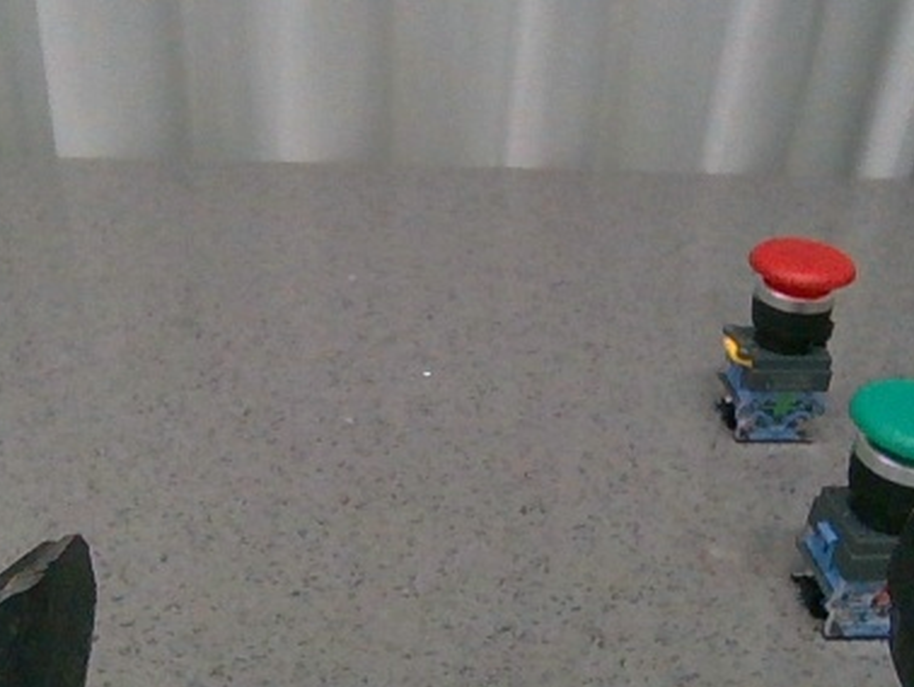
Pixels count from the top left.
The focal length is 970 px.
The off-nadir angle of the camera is 62°.
